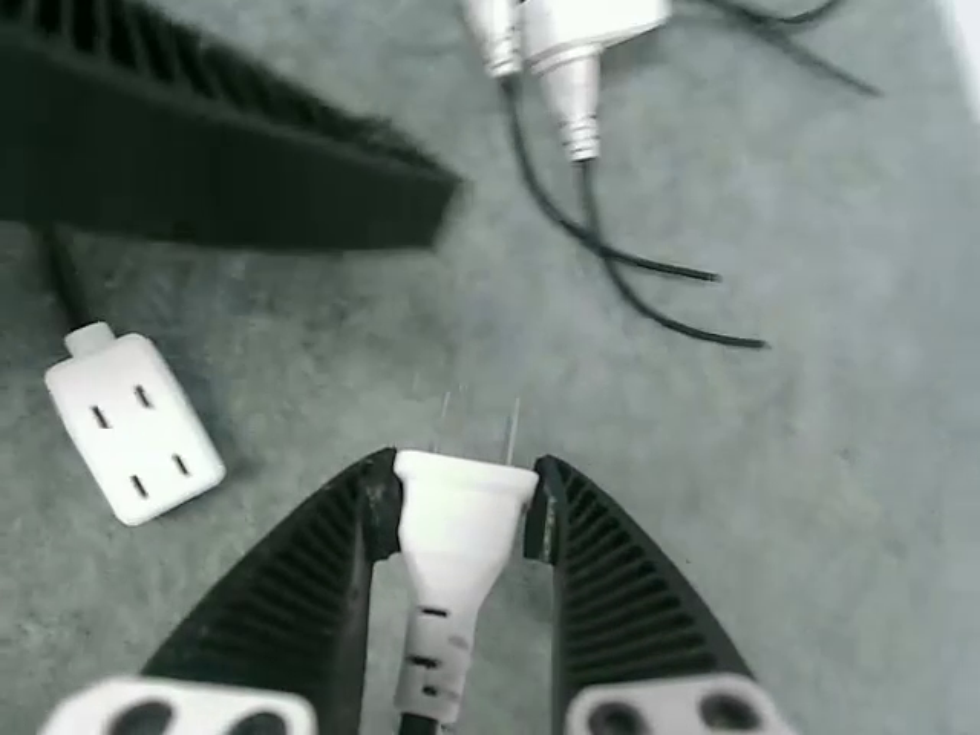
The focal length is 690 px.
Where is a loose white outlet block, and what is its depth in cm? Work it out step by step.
Position in the image: (130, 427)
Edge pixels: (79, 331), (178, 504)
Size in the image = sqrt((178 - 79)**2 + (504 - 331)**2) = 199 px
True size ~ 5.7 cm
Distance from the camera = focal length * true size / size in the image = 690 * 5.7 / 199 = 19.8 cm
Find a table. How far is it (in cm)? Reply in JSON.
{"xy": [797, 460], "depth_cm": 31.0}
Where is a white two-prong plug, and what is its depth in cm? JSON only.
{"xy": [457, 529], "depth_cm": 11.9}
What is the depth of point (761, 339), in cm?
30.4
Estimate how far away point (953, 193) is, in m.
0.350
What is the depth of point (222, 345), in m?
0.226
